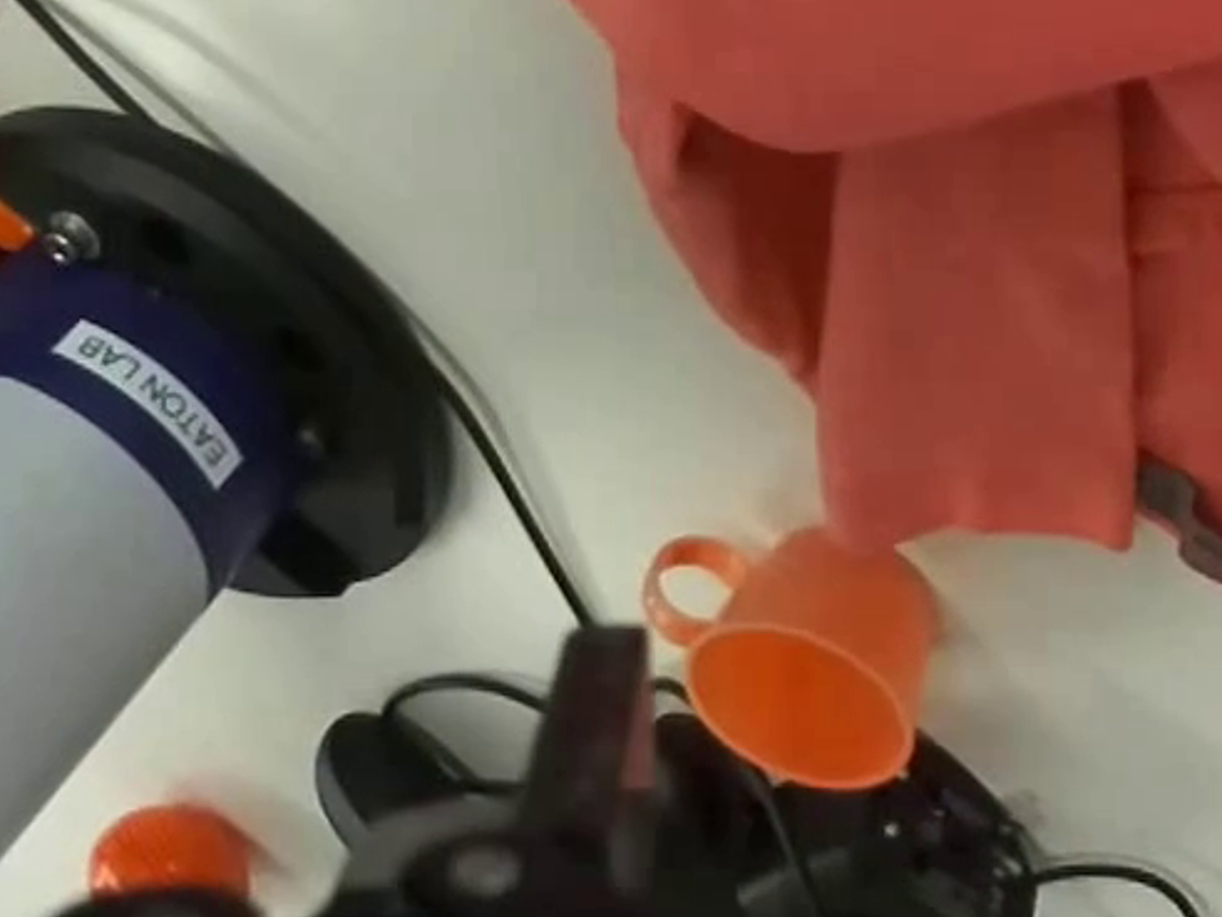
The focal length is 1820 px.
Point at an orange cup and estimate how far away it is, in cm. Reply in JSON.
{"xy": [813, 644], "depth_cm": 43.2}
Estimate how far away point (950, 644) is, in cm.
45.4
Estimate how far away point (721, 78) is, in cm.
31.3
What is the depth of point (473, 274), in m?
0.434
